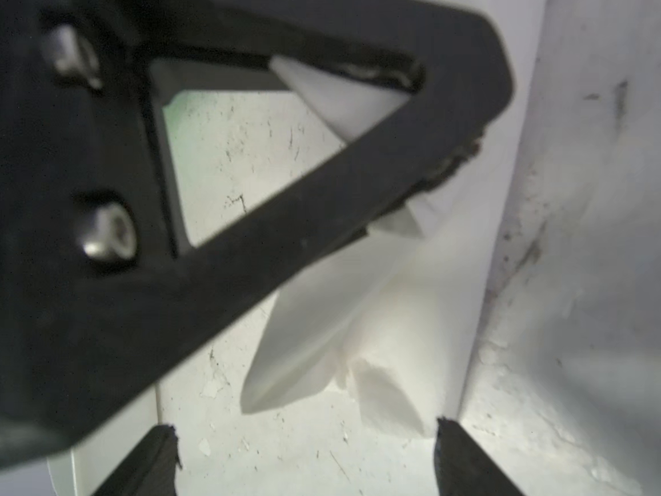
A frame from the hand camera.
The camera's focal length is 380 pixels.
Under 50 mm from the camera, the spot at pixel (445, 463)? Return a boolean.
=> False
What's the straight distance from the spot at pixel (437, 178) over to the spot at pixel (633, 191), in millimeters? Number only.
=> 60
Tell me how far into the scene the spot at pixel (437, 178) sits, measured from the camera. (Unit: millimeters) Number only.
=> 62
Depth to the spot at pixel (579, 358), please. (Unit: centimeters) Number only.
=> 10.5
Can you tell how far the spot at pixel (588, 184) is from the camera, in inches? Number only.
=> 3.9
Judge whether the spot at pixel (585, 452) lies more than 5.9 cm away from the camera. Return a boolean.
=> True
